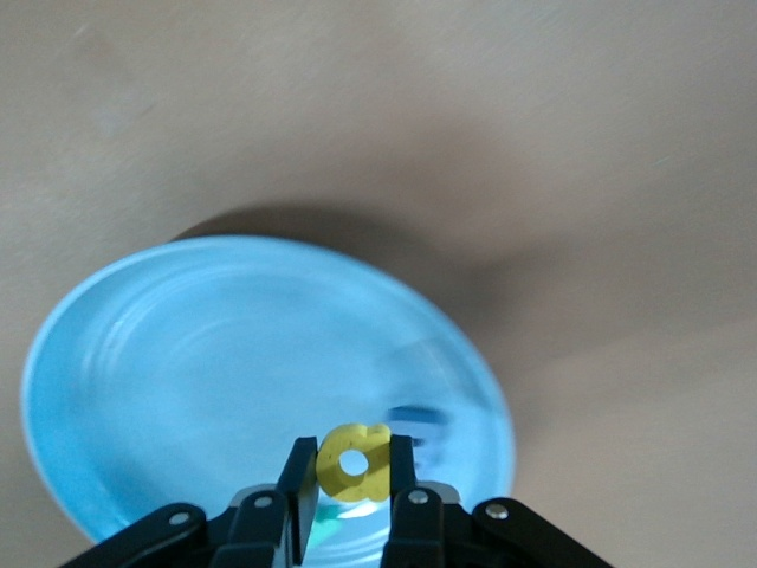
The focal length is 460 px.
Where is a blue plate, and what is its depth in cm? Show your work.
Pixel: (178, 373)
Endpoints: (22, 400), (481, 359)
Apparent span = sqrt((481 - 22)**2 + (400 - 359)**2) = 461 px
Real span ~ 17.9 cm
Depth = focal length * real span / apparent span = 460 * 17.9 / 461 = 17.9 cm
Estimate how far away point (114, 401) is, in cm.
19.9
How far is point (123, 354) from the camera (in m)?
0.190
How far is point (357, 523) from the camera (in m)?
0.226
